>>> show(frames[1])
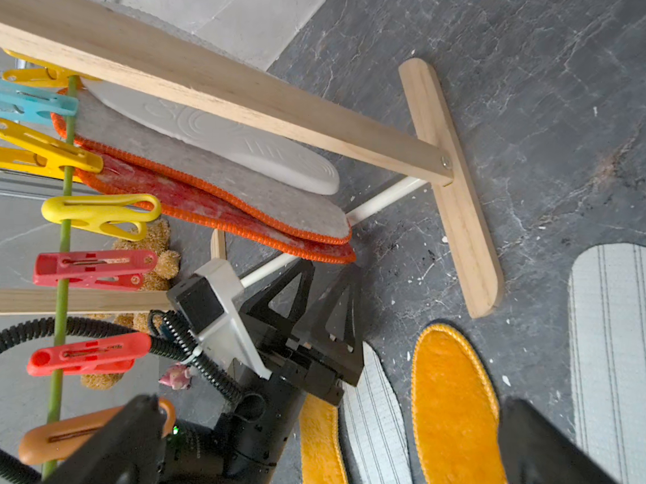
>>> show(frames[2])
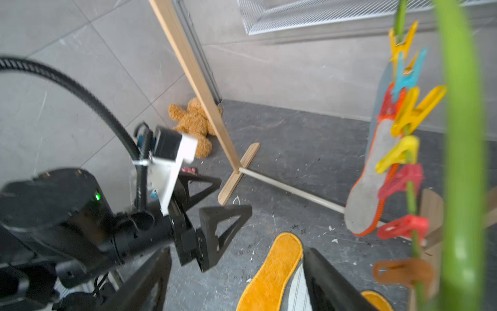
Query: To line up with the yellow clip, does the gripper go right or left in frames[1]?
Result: left
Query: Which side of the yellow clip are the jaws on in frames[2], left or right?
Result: left
